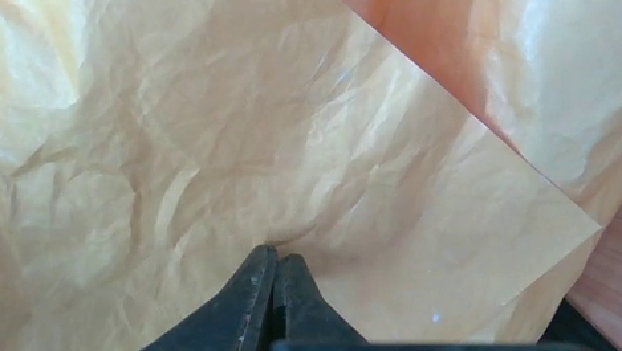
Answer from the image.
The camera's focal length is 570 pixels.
camera to the spot at (460, 186) distance pls
(Unit: centimetres) Leave out the unit.
Answer: 13.4
Measure how far the spot at (460, 186) and the spot at (273, 141) are from each other. (Unit: centimetres) Leave out the unit.
Answer: 4.5
Estimate the depth separation of the spot at (602, 310) relative to the spot at (273, 141). (Unit: centimetres) Leave out the unit.
Answer: 5.0
Please tell me the depth of the spot at (407, 9) as seen from the camera. (Unit: centimetres) Leave out the unit.
Answer: 14.3
How far from the spot at (406, 134) is the spot at (602, 310)? (Unit: centimetres) Leave out the unit.
Answer: 10.2
Camera-to-spot at (515, 52) range? (Unit: centimetres) Leave out the unit.
Answer: 12.8
Estimate, in the real 3D scene, the distance from the spot at (515, 52) to the spot at (407, 9). (Unit: centimetres) Leave out the unit.
Answer: 3.0
What's the depth of the spot at (406, 134) in this frame? (Unit: centimetres) Leave out the unit.
Answer: 13.1
